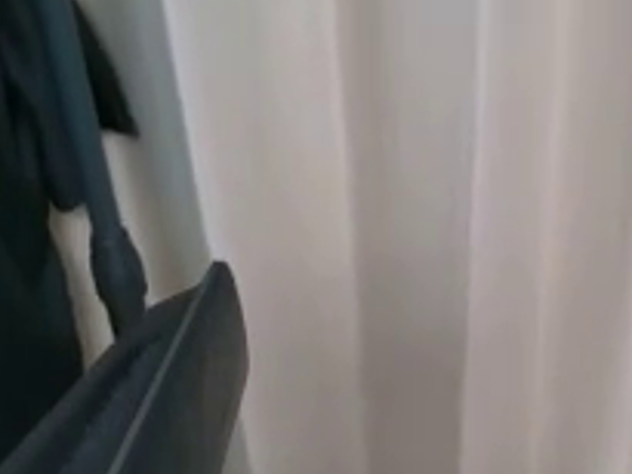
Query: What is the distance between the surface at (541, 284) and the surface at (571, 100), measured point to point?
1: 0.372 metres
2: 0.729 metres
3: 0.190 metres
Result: 3
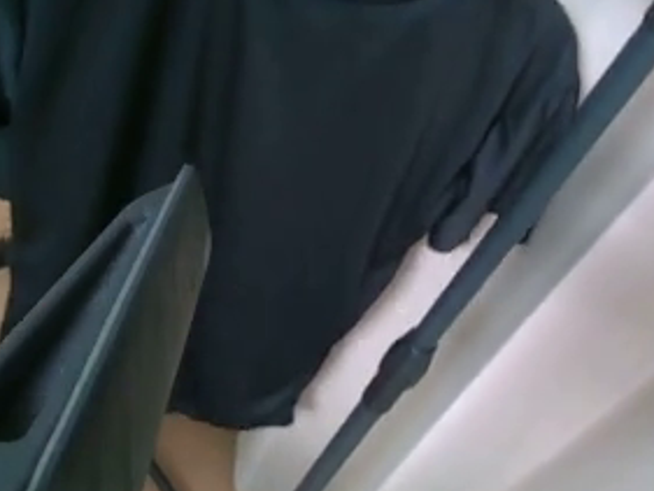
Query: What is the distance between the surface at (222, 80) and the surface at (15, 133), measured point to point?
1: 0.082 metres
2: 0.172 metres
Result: 2
